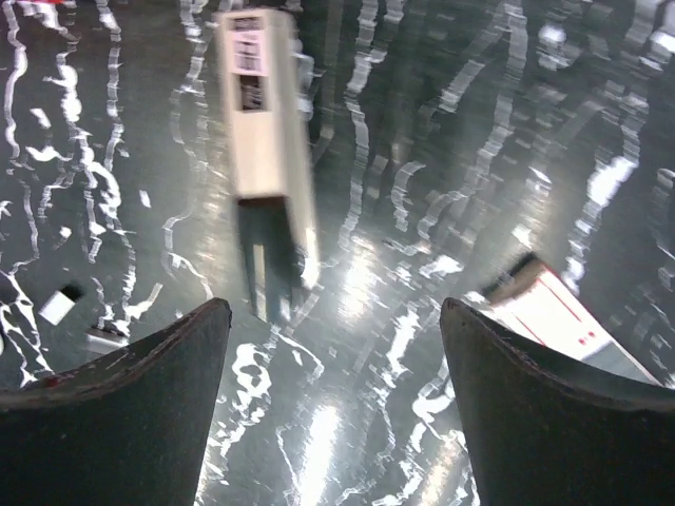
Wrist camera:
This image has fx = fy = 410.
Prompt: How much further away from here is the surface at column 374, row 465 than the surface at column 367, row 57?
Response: roughly 0.108 m

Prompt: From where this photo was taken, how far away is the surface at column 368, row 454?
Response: roughly 0.314 m

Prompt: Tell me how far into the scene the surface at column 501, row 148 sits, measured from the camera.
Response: roughly 0.224 m

